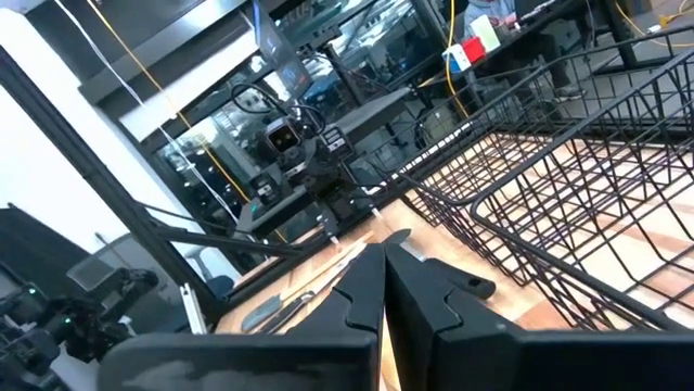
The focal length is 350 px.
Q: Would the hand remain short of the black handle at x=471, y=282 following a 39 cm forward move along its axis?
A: No.
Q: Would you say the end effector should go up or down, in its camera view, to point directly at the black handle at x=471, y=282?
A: Down.
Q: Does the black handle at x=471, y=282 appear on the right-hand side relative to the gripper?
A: Yes.
